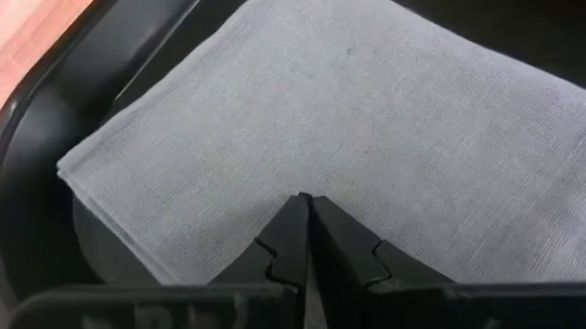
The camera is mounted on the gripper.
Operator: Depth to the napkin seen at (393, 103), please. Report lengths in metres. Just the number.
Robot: 0.12
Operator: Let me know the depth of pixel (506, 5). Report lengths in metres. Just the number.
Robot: 0.12
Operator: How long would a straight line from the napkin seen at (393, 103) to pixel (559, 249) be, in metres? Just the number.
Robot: 0.06
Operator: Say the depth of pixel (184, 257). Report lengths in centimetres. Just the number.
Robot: 12
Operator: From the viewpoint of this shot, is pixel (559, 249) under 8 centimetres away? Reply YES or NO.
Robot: NO
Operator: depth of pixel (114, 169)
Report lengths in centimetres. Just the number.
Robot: 13
